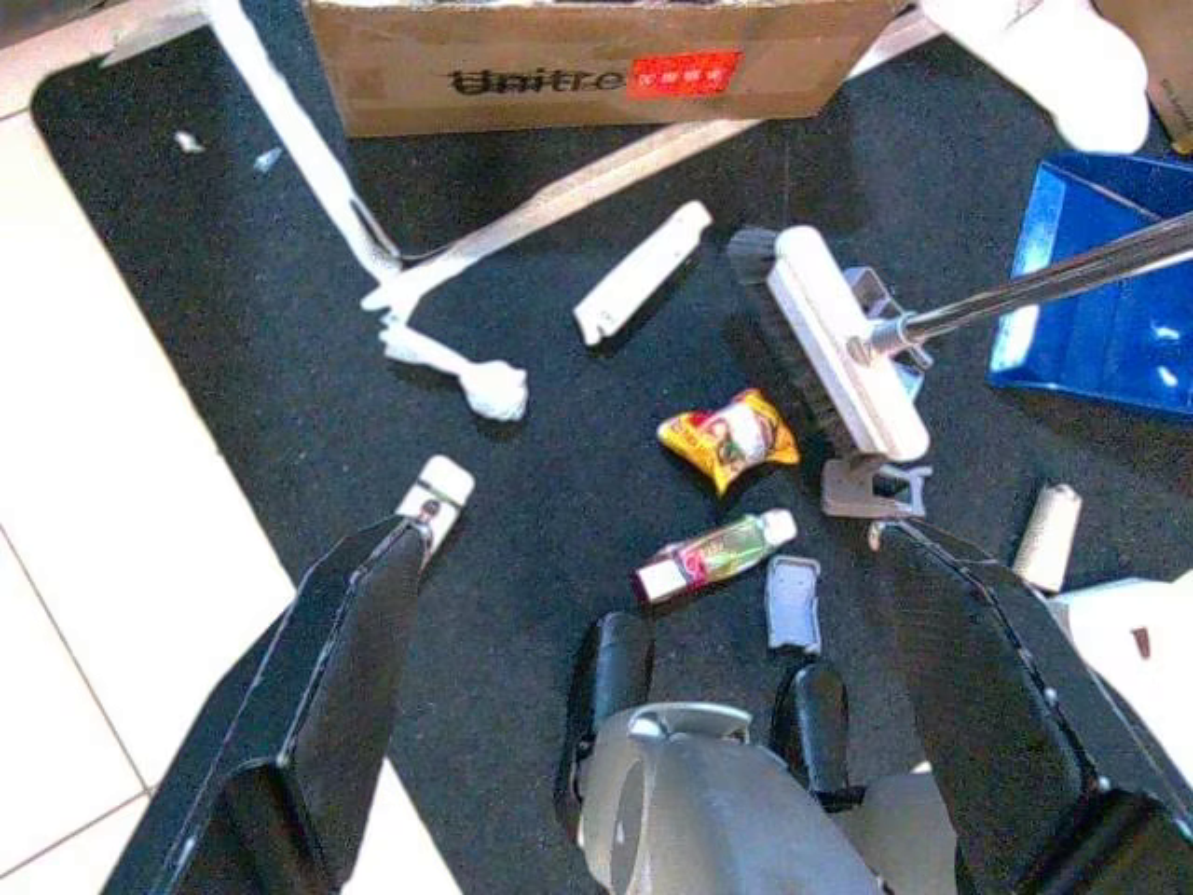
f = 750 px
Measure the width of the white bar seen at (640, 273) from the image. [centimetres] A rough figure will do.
4 centimetres
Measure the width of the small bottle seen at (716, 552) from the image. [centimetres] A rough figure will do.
5 centimetres
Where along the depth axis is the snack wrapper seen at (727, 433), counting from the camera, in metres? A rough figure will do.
0.68 metres
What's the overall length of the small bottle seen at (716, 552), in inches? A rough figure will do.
6 inches
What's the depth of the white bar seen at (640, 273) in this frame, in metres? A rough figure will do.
0.69 metres
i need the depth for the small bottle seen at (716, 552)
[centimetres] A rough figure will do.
69 centimetres
